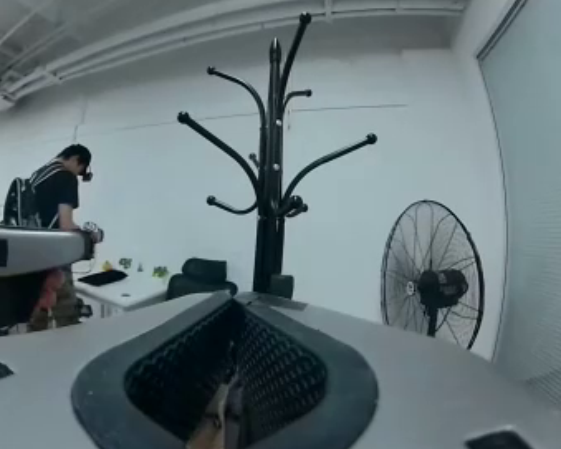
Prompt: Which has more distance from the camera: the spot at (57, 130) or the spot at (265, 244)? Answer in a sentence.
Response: Seen from the camera, of the spot at (265, 244) and the spot at (57, 130) the further one is the spot at (57, 130).

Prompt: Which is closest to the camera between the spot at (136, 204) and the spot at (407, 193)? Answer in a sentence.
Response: Of the spot at (136, 204) and the spot at (407, 193), the one in front from the camera's view is the spot at (407, 193).

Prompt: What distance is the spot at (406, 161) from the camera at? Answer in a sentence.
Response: From the viewpoint of this photo, the spot at (406, 161) is 1.64 metres away.

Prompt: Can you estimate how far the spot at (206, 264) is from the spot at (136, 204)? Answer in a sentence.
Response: distance from the spot at (136, 204) to the spot at (206, 264) is roughly 0.87 metres

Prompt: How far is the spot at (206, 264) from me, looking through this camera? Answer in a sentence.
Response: The spot at (206, 264) has a depth from the camera of 1.76 metres.

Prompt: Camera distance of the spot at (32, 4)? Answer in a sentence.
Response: The camera sees the spot at (32, 4) at a depth of 1.21 metres.

